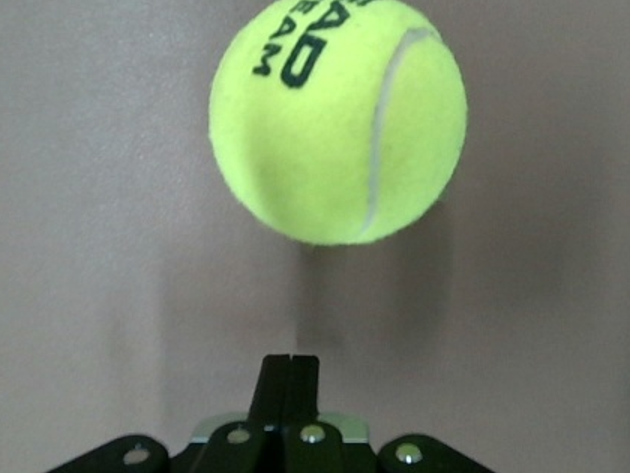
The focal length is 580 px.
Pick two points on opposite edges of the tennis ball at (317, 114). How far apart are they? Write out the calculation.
Real size ≈ 6.1 cm
Opposite edges: (209, 114), (465, 114)
Size in the image = 465 − 209 = 256 px
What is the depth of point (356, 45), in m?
0.124
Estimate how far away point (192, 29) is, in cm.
17.5
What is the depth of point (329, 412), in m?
0.187
